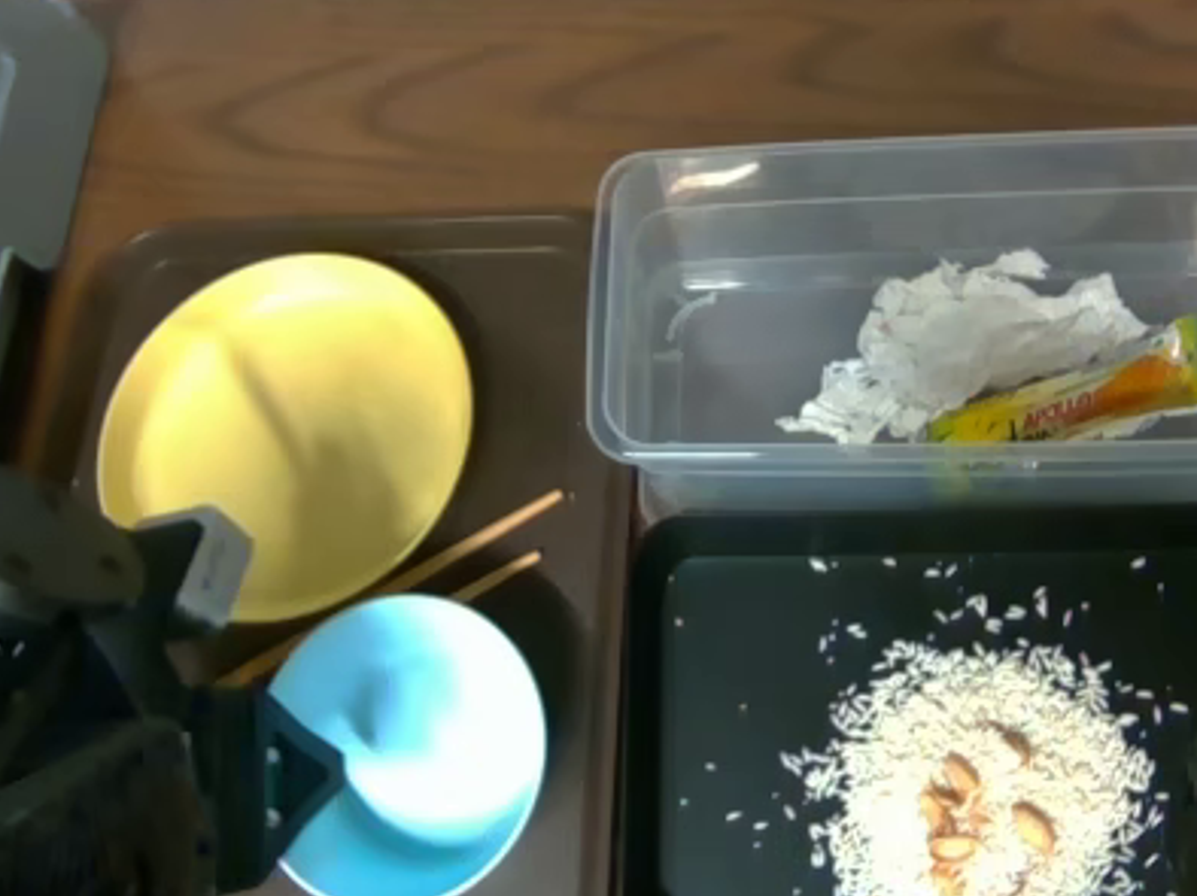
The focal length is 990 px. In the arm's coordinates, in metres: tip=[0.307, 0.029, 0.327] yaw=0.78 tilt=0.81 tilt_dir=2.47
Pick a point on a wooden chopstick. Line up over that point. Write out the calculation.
Wooden chopstick: pixel (539, 508)
Where the gripper would land: (771, 828)
Gap right in the image ≈ -0.103 m
Gap up in the image ≈ 0.138 m
Image right, in the arm's axes = (cos(yaw), sin(yaw)) = (cos(0.78), sin(0.78)) = (0.711, 0.703)
Image up, in the arm's axes = (-sin(yaw), cos(yaw)) = (-0.703, 0.711)
Move = gap right × image right + gap up × image up = -0.103 × (0.711, 0.703) + 0.138 × (-0.703, 0.711) = (-0.170, 0.026) m
Target = tip + move = (0.307, 0.029) + (-0.170, 0.026) = (0.137, 0.055) m
Distance to move = √((-0.170)² + 0.026²) = 0.172 m
Lined up to begin with (within 0.02 m)? 0.172 ≥ 0.02, so no
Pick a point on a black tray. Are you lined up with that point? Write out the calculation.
Black tray: pixel (727, 678)
Where the gripper would land: (771, 828)
Gap right in the image ≈ -0.017 m
Gap up in the image ≈ 0.060 m
Image right, in the arm's axes = (cos(yaw), sin(yaw)) = (cos(0.78), sin(0.78)) = (0.711, 0.703)
Image up, in the arm's axes = (-sin(yaw), cos(yaw)) = (-0.703, 0.711)
Move = gap right × image right + gap up × image up = -0.017 × (0.711, 0.703) + 0.060 × (-0.703, 0.711) = (-0.054, 0.031) m
Target = tip + move = (0.307, 0.029) + (-0.054, 0.031) = (0.253, 0.060) m
Distance to move = √((-0.054)² + 0.031²) = 0.062 m
Lined up (within 0.02 m)? 0.062 ≥ 0.02, so no
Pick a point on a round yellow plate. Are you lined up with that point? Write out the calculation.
Round yellow plate: pixel (290, 420)
Where the gripper would land: (771, 828)
Gap right in the image ≈ -0.231 m
Gap up in the image ≈ 0.186 m
Image right, in the arm's axes = (cos(yaw), sin(yaw)) = (cos(0.78), sin(0.78)) = (0.711, 0.703)
Image up, in the arm's axes = (-sin(yaw), cos(yaw)) = (-0.703, 0.711)
Move = gap right × image right + gap up × image up = -0.231 × (0.711, 0.703) + 0.186 × (-0.703, 0.711) = (-0.295, -0.030) m
Target = tip + move = (0.307, 0.029) + (-0.295, -0.030) = (0.012, -0.001) m
Distance to move = √((-0.295)² + (-0.030)²) = 0.297 m
Lined up (within 0.02 m)? 0.297 ≥ 0.02, so no
